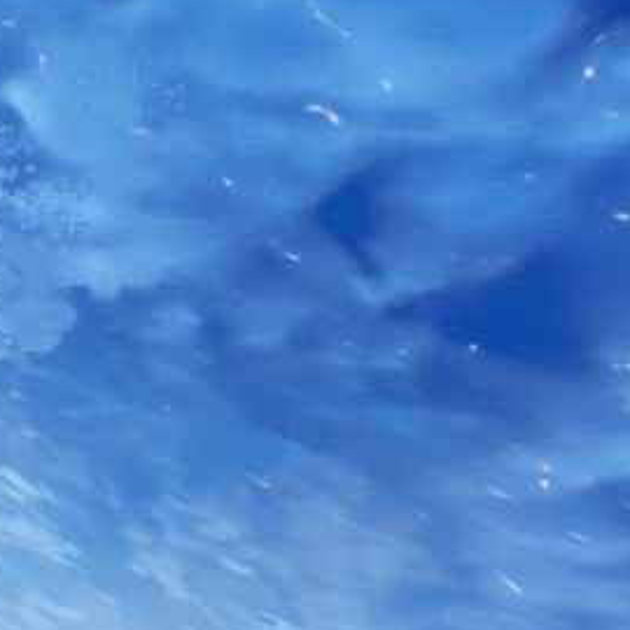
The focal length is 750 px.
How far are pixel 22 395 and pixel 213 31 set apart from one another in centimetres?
990

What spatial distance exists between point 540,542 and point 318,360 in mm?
3883

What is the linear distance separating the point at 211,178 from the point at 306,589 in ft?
30.0

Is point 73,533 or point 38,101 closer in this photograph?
point 38,101

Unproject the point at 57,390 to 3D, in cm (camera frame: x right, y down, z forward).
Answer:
(-513, 150, 1413)

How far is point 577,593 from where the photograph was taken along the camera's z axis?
11.7 meters

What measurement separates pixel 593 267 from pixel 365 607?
28.9 feet

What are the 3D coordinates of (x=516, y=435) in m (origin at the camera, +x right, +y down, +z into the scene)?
(2.34, 1.44, 10.11)

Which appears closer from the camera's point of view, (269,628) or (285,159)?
(285,159)

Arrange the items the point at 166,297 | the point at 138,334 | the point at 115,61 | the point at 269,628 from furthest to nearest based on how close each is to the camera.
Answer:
the point at 269,628
the point at 138,334
the point at 166,297
the point at 115,61

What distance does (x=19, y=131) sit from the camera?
9841 millimetres

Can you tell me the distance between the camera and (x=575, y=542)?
11.0 m

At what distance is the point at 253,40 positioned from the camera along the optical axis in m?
7.72

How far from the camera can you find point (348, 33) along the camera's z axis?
289 inches

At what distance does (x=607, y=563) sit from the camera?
11.0 meters

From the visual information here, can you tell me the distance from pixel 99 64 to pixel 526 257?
17.4 ft

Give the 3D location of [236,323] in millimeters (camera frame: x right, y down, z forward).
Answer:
(-1193, 99, 10748)

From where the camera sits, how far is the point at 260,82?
802 centimetres

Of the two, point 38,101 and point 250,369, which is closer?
point 38,101

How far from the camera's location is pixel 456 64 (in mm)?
7219

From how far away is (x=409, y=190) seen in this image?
8.29 meters

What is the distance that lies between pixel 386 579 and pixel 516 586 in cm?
229

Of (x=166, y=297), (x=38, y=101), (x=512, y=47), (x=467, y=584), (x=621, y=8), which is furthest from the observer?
(x=467, y=584)
